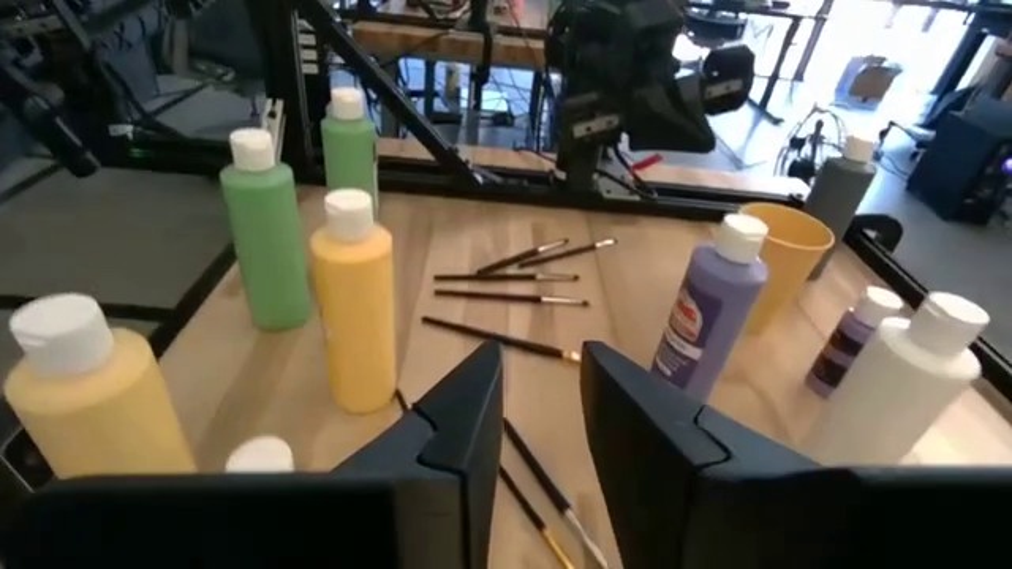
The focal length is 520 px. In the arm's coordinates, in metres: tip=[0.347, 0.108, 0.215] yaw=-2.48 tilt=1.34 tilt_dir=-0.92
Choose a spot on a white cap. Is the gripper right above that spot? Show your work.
White cap: at (60, 331)
Going straight down, the gripper lands: below the image
Error right in the image ≈ -0.177 m
Error up in the image ≈ 0.068 m
Image right, in the arm's axes = (cos(yaw), sin(yaw)) = (cos(-2.48), sin(-2.48)) = (-0.789, -0.614)
Image up, in the arm's axes = (-sin(yaw), cos(yaw)) = (0.614, -0.789)
Move = error right × image right + error up × image up = -0.177 × (-0.789, -0.614) + 0.068 × (0.614, -0.789) = (0.181, 0.055) m
Goal = tip + move = (0.347, 0.108) + (0.181, 0.055) = (0.528, 0.163) m
Length of the move = √(0.181² + 0.055²) = 0.189 m
Lined up (within 0.02 m)? 0.189 ≥ 0.02, so no
